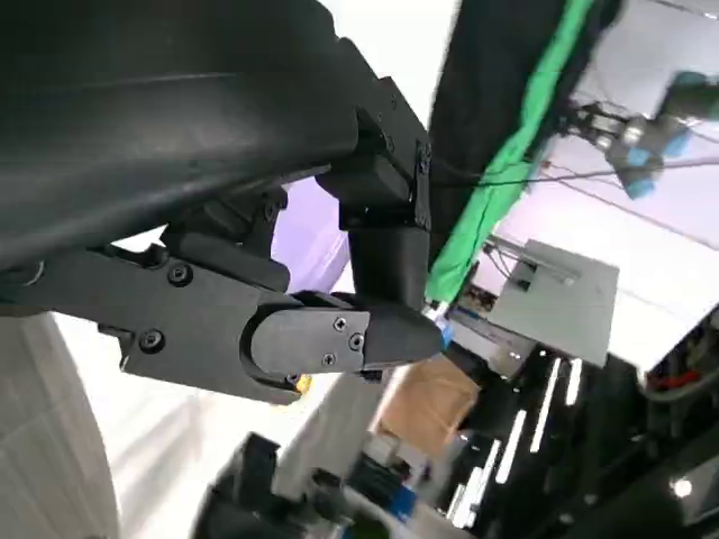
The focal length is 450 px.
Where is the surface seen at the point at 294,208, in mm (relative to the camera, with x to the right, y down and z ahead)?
(-61, -54, 382)

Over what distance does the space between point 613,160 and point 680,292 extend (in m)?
1.093

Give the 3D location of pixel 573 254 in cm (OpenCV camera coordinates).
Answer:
(76.8, -6.3, 162.9)

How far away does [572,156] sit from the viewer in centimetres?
197.5

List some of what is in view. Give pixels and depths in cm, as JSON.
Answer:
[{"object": "lavender plate", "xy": [315, 236], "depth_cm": 44.3}]

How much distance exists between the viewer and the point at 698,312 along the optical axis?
2.018 meters

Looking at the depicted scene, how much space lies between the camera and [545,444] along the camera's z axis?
15.475ft

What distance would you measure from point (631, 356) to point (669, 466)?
57.56 inches

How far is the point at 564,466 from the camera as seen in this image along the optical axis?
4395 millimetres

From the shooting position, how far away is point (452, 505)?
16.679 feet

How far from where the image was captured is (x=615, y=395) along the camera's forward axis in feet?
13.689

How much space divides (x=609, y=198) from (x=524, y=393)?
12.727 ft

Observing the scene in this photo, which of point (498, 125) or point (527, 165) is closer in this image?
point (498, 125)

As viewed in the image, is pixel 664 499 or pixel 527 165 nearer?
pixel 527 165

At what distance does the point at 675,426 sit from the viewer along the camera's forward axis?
10.795 feet

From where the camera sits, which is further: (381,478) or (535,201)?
(381,478)

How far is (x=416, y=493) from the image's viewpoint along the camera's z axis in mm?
5103

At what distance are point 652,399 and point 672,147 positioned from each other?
10.860ft
